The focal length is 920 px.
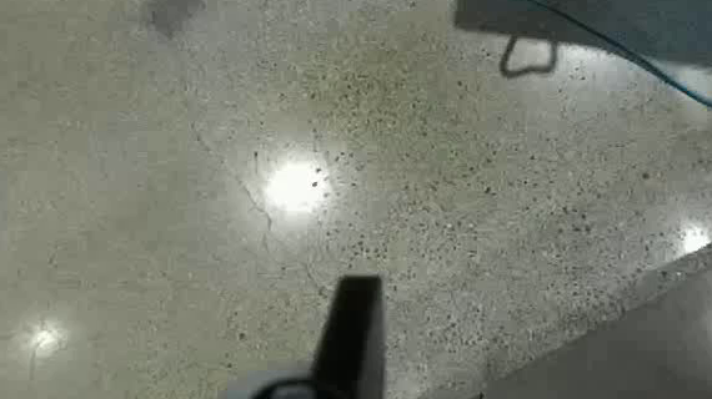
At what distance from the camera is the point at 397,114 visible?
1.392 metres

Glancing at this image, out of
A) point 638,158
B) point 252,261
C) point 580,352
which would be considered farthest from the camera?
point 252,261

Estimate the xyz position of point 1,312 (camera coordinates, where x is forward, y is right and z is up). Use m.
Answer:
(1.608, -0.590, -0.191)

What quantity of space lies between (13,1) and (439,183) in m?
0.766

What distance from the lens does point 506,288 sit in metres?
1.351

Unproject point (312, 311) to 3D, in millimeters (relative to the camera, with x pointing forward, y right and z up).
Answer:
(1451, -65, -176)

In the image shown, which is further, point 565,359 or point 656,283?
point 656,283

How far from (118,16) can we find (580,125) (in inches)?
29.72

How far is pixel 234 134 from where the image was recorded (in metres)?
1.474

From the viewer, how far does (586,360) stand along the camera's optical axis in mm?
1089

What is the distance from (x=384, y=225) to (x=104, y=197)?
47.2cm

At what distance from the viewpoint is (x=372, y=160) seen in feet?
4.620

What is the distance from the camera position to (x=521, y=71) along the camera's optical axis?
1330 mm

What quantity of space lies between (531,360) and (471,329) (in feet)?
0.475

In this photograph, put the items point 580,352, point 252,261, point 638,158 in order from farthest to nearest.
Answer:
point 252,261 → point 638,158 → point 580,352

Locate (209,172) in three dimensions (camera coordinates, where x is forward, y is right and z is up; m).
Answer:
(1.490, -0.230, 0.042)

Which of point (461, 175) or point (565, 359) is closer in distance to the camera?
point (565, 359)

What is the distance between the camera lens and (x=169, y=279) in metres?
1.520

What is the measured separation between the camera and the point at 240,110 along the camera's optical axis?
146.9 centimetres

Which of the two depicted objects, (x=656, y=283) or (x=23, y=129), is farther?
(x=23, y=129)

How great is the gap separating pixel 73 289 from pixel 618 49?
3.145ft

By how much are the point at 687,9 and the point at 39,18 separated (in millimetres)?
1020

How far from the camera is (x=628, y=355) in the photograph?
3.419 ft
